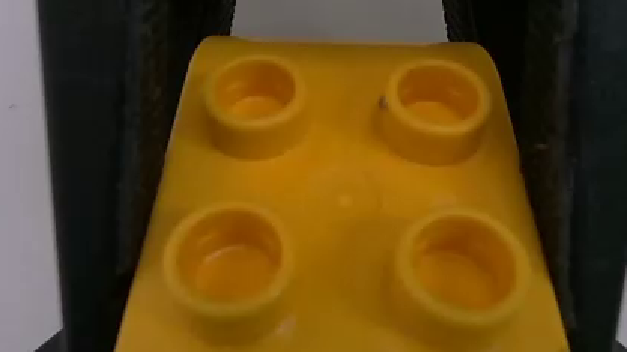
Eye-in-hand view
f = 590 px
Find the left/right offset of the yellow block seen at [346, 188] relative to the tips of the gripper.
2 millimeters to the right

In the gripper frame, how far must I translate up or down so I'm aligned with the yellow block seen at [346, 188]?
41 millimeters up

